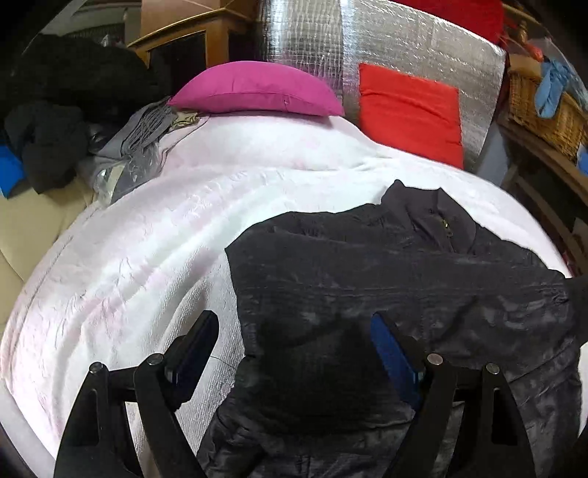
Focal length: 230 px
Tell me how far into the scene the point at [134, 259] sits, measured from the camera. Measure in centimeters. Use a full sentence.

Relative to the camera, the point at [134, 259] sits at a depth of 24.3 centimeters.

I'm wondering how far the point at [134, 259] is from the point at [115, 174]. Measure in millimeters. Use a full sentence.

The real-world distance between the point at [115, 174] and the point at [134, 259] is approximately 275 millimeters.

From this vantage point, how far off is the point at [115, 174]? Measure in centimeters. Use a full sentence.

From the viewpoint of this photo, the point at [115, 174] is 35.6 centimeters away.

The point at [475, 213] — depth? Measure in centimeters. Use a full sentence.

In camera coordinates, the point at [475, 213] has a depth of 33.1 centimeters.

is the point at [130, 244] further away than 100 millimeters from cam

yes

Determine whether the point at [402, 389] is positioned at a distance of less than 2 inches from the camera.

no

